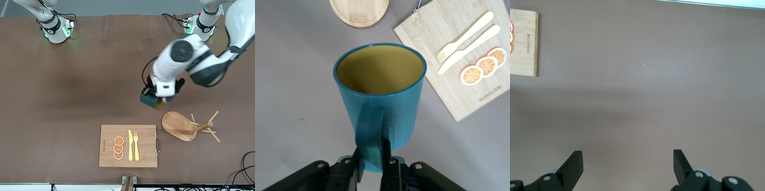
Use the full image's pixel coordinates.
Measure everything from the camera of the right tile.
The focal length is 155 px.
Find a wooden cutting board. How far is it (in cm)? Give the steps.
Location: (524, 43)
Edge pixels: (524, 10), (524, 75)
Span in the image = 75 - 10 = 65 px
True span ~ 23.6 cm
Depth = focal length * true span / span in the image = 155 * 23.6 / 65 = 56.3 cm
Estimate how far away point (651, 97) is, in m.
0.595
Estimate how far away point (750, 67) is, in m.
0.576
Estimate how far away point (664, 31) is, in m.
0.568
